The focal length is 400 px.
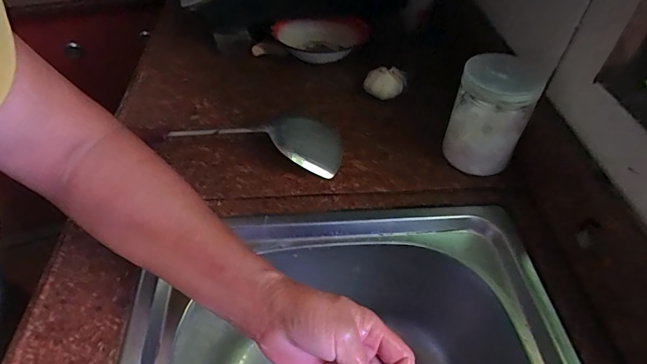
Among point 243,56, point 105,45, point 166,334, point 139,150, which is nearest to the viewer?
point 139,150

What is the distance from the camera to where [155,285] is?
0.38 m

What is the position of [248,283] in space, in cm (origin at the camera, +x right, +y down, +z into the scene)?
(-5.7, 7.7, 30.3)

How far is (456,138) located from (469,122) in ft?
0.08

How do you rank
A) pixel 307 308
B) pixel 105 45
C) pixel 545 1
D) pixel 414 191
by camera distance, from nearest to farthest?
pixel 307 308
pixel 414 191
pixel 545 1
pixel 105 45

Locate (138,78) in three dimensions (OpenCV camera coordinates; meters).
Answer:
(-0.288, -0.162, 0.628)

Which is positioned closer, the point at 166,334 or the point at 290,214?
the point at 166,334

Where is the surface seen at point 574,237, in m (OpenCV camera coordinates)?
(0.243, 0.054, 0.391)

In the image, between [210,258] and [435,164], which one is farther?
[435,164]

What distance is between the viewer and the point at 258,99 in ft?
1.95

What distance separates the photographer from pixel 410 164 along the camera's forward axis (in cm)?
49.9

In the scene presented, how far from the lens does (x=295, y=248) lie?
0.43m

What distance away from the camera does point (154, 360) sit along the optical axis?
0.34 meters

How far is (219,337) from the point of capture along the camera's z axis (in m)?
0.45

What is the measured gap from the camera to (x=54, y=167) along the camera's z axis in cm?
29.2

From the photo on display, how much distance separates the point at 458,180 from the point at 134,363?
387 millimetres

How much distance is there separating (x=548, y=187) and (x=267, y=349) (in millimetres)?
331

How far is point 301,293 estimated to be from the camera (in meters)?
0.30

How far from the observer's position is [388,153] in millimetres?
512

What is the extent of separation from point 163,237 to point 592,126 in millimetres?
402

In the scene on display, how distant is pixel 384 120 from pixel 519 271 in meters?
0.26

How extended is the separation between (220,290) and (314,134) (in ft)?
0.83

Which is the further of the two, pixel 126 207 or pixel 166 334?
pixel 166 334
